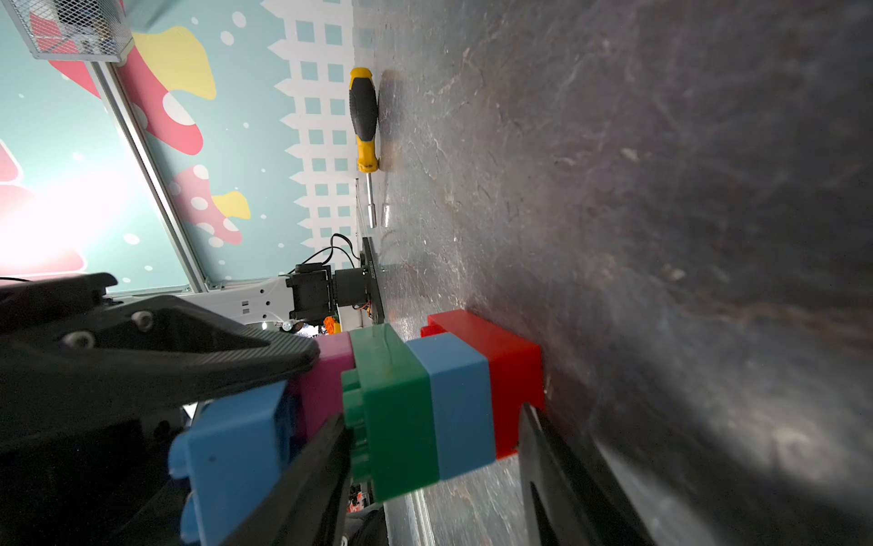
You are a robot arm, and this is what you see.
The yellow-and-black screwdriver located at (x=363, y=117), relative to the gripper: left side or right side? left
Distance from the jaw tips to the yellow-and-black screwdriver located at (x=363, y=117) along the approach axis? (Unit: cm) around 32.2 centimetres
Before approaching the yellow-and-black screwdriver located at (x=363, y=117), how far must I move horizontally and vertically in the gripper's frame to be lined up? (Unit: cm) 7.9 centimetres to the left, then 7.1 centimetres up
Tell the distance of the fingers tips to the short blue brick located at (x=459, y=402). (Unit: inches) around 0.6 inches
